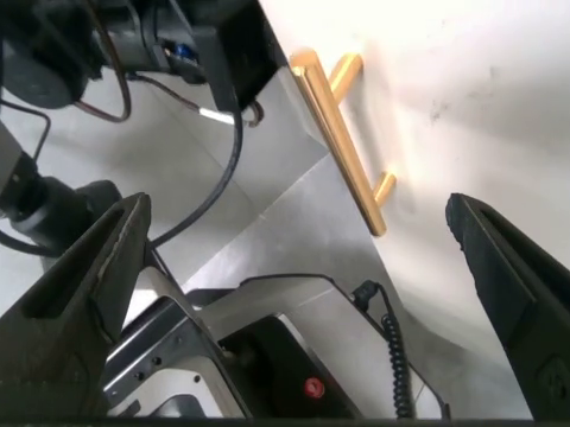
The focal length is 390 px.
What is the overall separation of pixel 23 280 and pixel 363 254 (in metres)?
0.675

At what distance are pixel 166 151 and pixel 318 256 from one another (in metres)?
0.403

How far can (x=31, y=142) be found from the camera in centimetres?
60.5

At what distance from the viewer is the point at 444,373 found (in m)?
0.694

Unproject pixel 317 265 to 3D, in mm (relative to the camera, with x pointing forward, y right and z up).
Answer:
(880, 73, -116)

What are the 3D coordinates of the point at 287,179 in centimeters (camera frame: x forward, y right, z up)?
(97.6, 0.7, 8.5)

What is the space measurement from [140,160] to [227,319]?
338 millimetres

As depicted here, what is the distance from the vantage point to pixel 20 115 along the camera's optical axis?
0.578 metres

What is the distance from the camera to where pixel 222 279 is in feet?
3.218

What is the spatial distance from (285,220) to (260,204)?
0.075m

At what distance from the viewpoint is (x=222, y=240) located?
988mm

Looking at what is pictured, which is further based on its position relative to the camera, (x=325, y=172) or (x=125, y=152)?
(x=325, y=172)

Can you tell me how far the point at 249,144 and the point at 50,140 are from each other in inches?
15.11

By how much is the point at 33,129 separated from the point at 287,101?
47.3 centimetres

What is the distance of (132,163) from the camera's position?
71.7 cm

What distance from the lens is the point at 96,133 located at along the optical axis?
64.5 cm

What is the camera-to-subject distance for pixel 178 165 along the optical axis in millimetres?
774

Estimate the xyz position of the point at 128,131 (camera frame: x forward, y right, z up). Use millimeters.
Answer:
(672, -275, 146)

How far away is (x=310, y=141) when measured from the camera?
937mm
